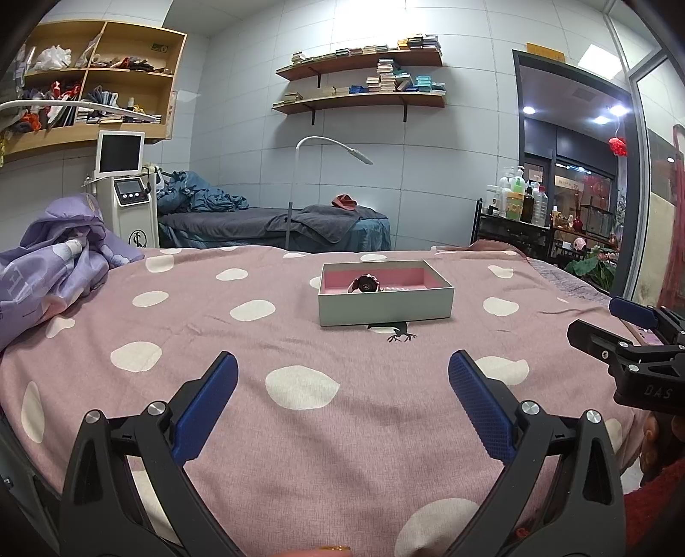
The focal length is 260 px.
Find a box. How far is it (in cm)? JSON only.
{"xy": [429, 296], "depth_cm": 36.6}
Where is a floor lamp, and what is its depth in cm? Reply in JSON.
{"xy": [355, 153], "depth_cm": 124.6}
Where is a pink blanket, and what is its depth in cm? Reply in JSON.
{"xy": [343, 438], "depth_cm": 17.7}
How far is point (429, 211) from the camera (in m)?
1.553
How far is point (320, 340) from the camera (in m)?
0.327
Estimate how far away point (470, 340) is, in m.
0.309
